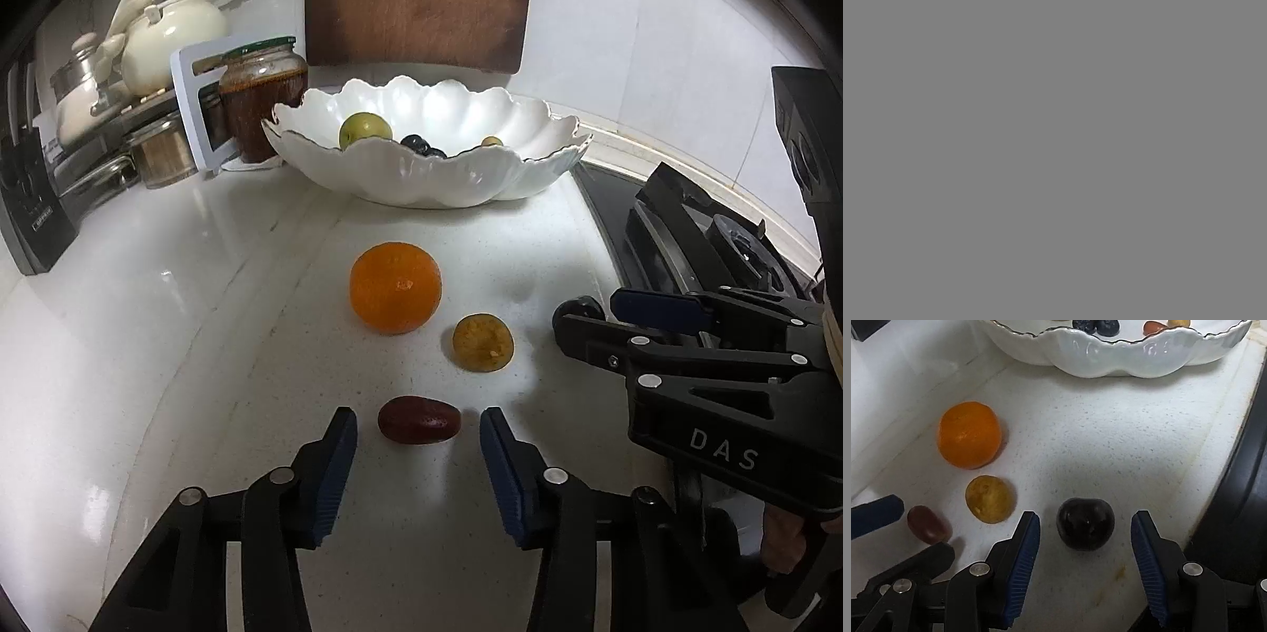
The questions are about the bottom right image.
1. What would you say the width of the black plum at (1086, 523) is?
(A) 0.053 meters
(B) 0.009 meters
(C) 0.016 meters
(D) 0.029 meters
D
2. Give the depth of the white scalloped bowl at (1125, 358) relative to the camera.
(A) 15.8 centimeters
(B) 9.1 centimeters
A
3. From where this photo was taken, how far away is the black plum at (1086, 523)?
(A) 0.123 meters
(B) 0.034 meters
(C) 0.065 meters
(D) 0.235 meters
A
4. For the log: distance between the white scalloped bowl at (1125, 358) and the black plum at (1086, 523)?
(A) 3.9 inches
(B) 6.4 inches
A
